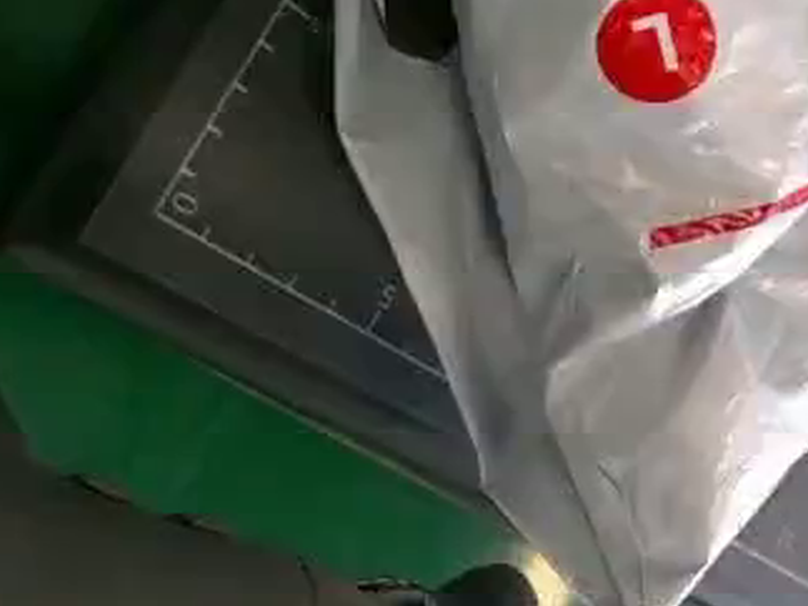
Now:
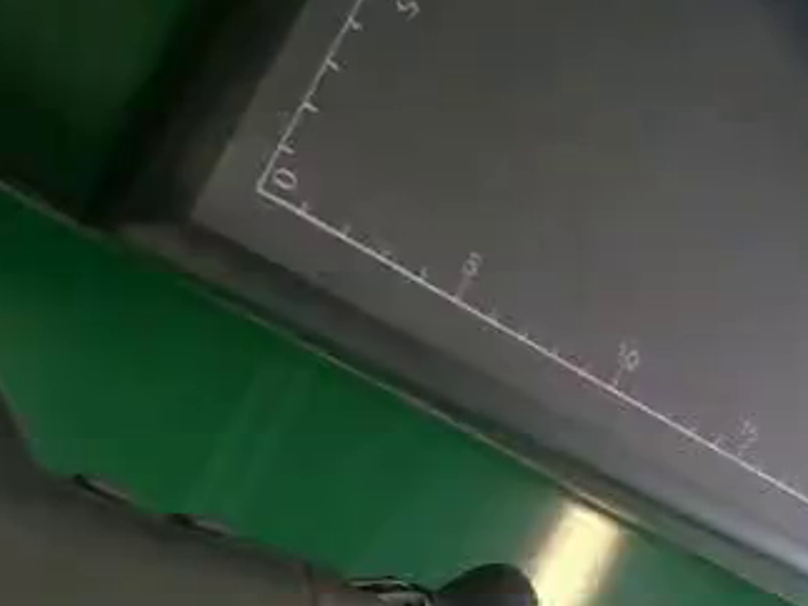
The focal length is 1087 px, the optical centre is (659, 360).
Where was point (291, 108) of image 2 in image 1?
[193, 132]
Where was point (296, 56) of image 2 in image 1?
[199, 77]
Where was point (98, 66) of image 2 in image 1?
out of view
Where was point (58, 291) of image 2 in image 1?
out of view
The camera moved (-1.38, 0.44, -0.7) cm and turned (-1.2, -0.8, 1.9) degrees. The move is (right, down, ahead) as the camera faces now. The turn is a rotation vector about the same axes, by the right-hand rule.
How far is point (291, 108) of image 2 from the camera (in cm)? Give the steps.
Same point in image 1: (193, 132)
Lens distortion: small
Without the rotation = (193, 132) rotated by (1.2, 0.8, -1.9) degrees = (201, 125)
Shift in x = 201 − 291 = -90 px
Pixels from centre = 201 − 659 = -458 px
Depth = (focal length × move right − pixels from centre × move ahead) ÷ shift = (1087 × (-1.38) − (-458) × (-0.7)) ÷ (-90) = (-1500.06 − 320.6) ÷ (-90) = -1820.66 ÷ (-90) = 20.2 cm
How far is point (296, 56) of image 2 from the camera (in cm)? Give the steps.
Same point in image 1: (199, 77)
Lens distortion: small
Without the rotation = (199, 77) rotated by (1.2, 0.8, -1.9) degrees = (205, 69)
Shift in x = 205 − 296 = -91 px
Pixels from centre = 205 − 659 = -454 px
Depth = (focal length × move right − pixels from centre × move ahead) ÷ shift = (1087 × (-1.38) − (-454) × (-0.7)) ÷ (-91) = (-1500.06 − 317.8) ÷ (-91) = -1817.86 ÷ (-91) = 20.0 cm
